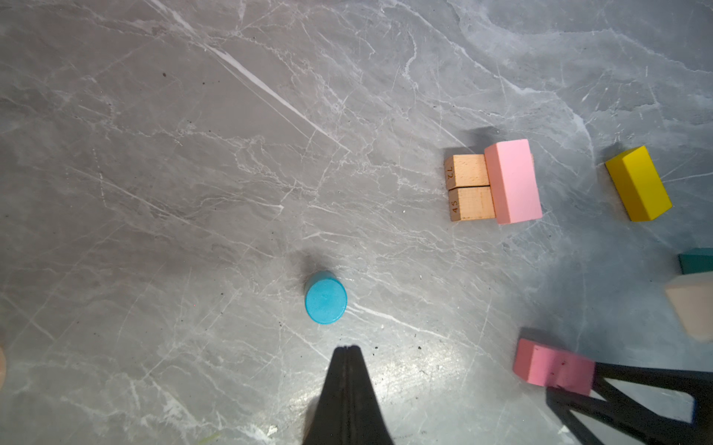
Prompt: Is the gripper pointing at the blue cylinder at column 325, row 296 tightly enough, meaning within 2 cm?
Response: No.

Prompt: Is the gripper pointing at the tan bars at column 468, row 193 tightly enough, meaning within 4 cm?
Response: No.

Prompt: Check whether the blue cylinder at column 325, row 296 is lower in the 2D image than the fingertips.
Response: No.

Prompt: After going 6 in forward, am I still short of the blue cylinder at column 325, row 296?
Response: No.

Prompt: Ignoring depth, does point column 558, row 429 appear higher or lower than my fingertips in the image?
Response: Lower.

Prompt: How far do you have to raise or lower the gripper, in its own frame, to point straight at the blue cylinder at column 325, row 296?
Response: Down by 0.030 m.

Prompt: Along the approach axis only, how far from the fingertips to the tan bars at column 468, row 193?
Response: 0.128 m.

